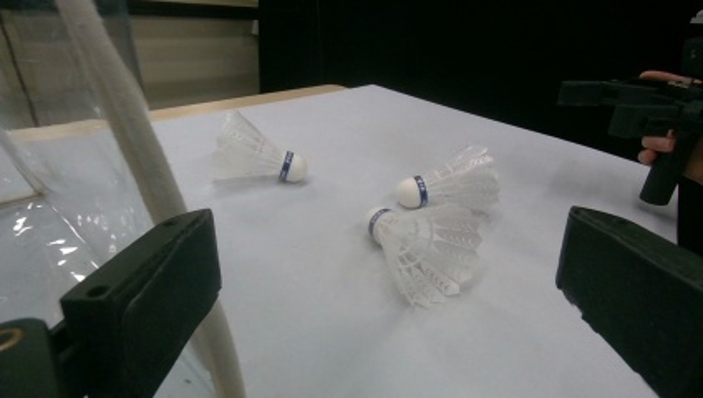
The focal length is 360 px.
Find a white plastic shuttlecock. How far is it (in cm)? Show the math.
Pixel: (428, 237)
Edges: (422, 209), (427, 305)
Size in the image = sqrt((427 - 422)^2 + (305 - 209)^2) = 96 px
Physical size: about 6.1 cm
Depth = focal length * physical size / size in the image = 360 * 6.1 / 96 = 22.9 cm
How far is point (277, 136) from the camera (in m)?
0.421
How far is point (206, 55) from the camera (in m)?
1.244
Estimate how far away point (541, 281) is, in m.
0.251
